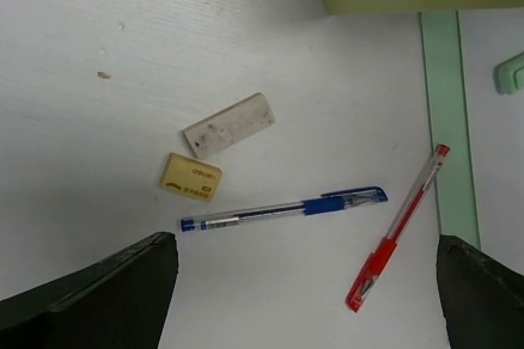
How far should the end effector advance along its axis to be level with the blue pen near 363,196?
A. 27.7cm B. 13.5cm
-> B.
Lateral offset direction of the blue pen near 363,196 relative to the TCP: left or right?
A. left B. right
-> B.
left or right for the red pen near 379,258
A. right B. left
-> A.
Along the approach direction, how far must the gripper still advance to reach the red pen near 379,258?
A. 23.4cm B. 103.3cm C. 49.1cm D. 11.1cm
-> D.
